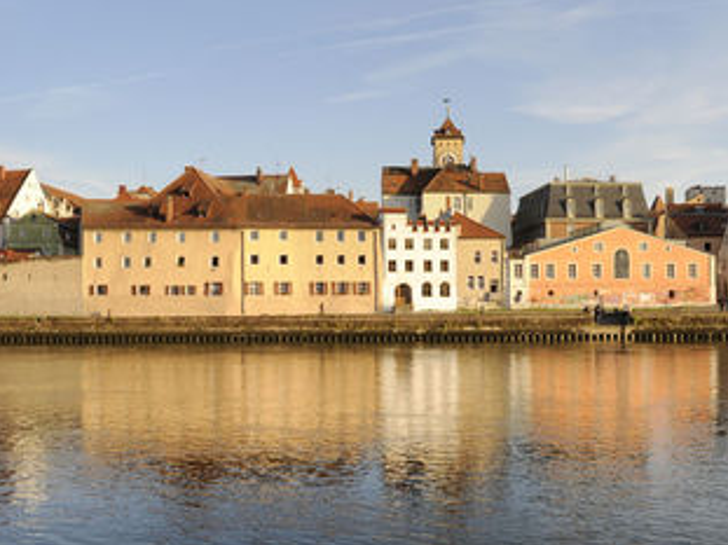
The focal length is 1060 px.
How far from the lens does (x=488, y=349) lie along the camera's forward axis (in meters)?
61.0

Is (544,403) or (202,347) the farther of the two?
(202,347)

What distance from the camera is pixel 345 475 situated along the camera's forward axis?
23.7 metres

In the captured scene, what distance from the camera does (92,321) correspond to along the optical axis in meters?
67.9

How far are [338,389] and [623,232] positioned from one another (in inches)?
1616

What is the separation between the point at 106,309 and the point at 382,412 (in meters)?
41.9

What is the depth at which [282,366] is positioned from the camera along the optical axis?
50.6 meters

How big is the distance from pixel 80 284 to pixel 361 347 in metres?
21.3

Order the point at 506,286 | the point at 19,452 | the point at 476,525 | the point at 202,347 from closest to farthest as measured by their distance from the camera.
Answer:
1. the point at 476,525
2. the point at 19,452
3. the point at 202,347
4. the point at 506,286

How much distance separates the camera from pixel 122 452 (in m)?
26.7

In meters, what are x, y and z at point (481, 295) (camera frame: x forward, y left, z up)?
(75.14, -8.28, -1.66)

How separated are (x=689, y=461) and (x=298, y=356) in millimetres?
32924

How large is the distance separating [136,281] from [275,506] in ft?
174

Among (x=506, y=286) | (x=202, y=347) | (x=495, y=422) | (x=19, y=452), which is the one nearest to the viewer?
(x=19, y=452)

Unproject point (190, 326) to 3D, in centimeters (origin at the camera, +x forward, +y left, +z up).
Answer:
(6761, 1109, -345)

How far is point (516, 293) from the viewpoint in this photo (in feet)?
247

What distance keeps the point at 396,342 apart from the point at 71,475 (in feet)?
142

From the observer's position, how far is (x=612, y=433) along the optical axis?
2958 cm

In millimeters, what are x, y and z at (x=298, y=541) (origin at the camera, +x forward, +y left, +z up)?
(18365, 1139, -4670)

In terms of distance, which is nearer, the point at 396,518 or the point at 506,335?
the point at 396,518

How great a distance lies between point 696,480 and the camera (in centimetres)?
2325

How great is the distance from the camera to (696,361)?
5280 centimetres
